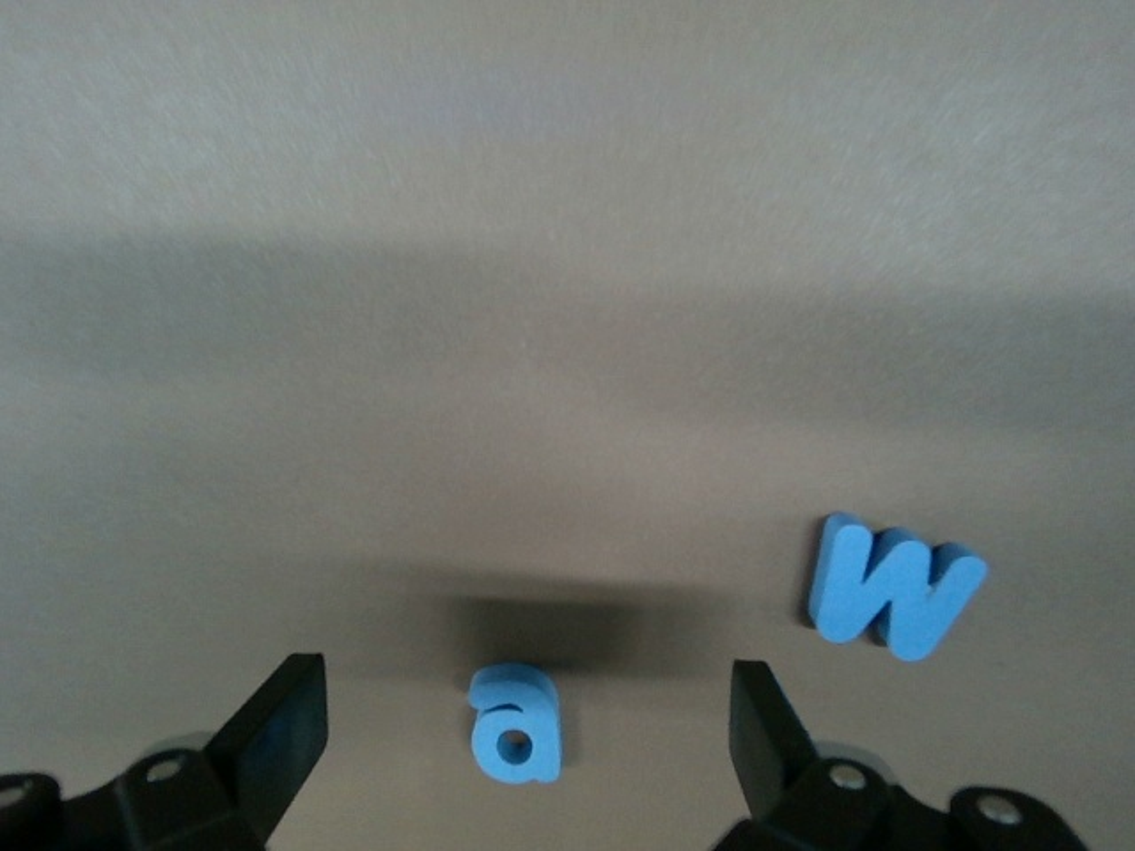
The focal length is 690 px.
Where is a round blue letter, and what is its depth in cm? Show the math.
Location: (516, 724)
Edge pixels: (513, 663), (518, 782)
Apparent size = √((518 − 513)² + (782 − 663)²) = 119 px
Real size ≈ 3.4 cm
Distance = focal length × real size ÷ apparent size = 690 × 3.4 ÷ 119 = 19.7 cm
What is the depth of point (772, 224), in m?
0.15
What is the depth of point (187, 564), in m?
0.18
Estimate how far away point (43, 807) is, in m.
0.10
